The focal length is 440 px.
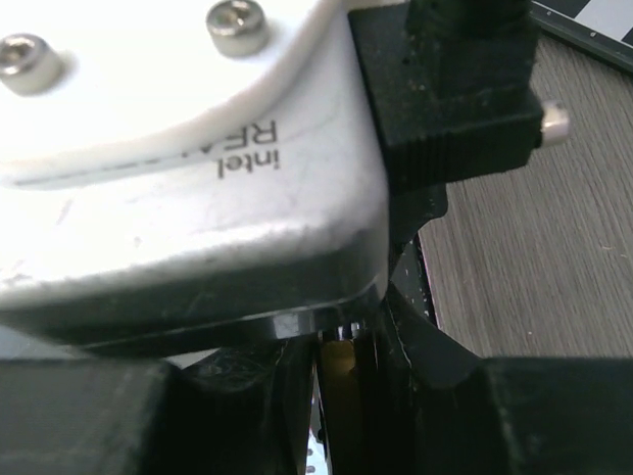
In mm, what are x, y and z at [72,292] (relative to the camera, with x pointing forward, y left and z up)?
(41, 21, -5)

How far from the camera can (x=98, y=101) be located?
0.133 feet

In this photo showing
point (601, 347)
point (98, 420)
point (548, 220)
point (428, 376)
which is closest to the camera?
point (98, 420)

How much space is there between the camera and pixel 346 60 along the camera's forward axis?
45 mm

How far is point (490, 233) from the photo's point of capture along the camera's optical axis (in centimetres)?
29.7

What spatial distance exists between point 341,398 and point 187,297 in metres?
0.087

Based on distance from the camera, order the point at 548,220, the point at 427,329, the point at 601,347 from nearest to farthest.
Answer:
the point at 427,329, the point at 601,347, the point at 548,220

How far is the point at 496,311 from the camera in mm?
283

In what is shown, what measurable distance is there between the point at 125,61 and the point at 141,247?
17 mm

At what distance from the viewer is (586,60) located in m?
0.297

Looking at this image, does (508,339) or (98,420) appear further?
(508,339)

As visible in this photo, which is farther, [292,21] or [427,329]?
[427,329]

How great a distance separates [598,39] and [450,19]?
0.317 meters

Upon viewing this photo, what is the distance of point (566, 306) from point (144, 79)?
0.289m

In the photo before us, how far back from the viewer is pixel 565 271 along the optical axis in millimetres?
270

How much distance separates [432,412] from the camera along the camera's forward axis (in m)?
0.049

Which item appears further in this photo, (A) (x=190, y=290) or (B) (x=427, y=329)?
(B) (x=427, y=329)

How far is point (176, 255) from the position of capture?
40mm

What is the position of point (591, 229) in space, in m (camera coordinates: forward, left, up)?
(0.269, -0.178, 0.005)

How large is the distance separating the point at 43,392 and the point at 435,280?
292mm

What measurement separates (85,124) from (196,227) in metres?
0.013

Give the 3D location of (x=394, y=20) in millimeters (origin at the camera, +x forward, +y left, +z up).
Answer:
(48, -9, 24)

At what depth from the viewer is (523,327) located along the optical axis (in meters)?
0.273
